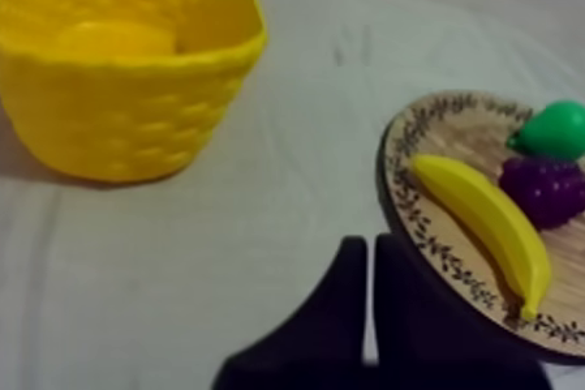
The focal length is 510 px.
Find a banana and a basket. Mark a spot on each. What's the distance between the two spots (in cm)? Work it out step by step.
Banana: at (456, 184), depth ≈ 40.0 cm
Basket: at (123, 34), depth ≈ 44.0 cm
Gap in the image plane ≈ 33.6 cm
Depth gap = 44.0 − 40.0 = 4.0 cm
Total distance = √(gap in the image plane² + depth gap²) = √(33.6² + 4.0²) = 33.8 cm
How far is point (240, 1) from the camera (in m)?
0.368
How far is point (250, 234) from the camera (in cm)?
33.8
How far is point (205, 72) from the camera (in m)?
0.279
